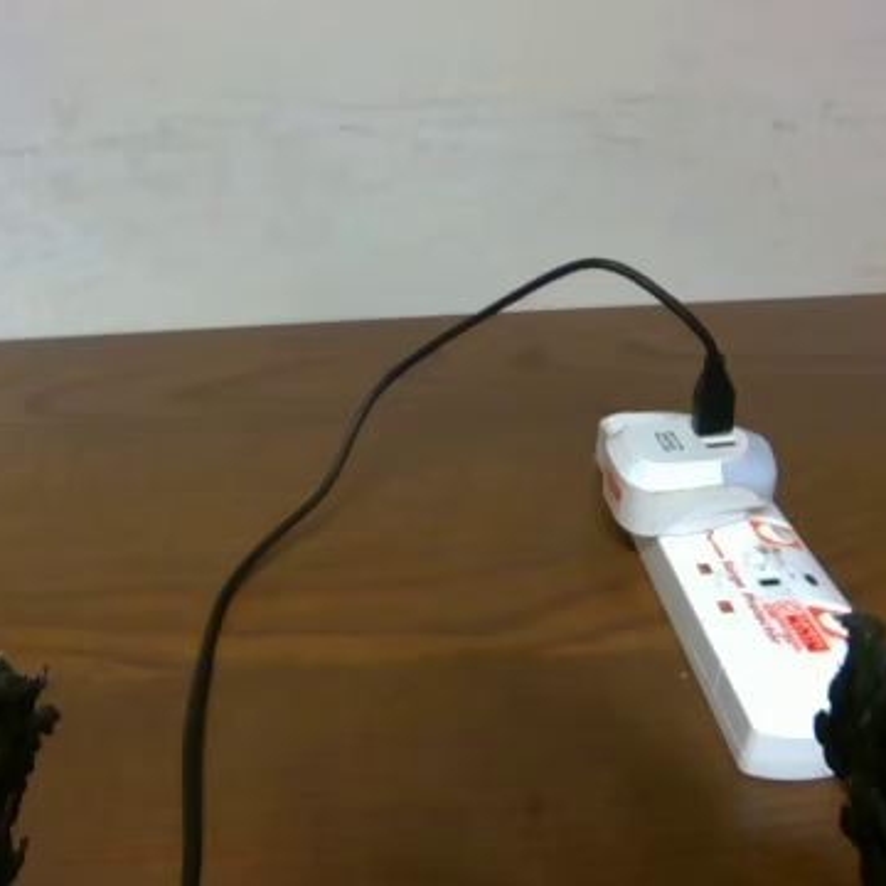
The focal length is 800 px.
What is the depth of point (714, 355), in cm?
34.4
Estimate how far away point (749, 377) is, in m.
0.51
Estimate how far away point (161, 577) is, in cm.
37.5
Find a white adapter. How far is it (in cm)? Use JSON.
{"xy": [754, 604], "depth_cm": 30.5}
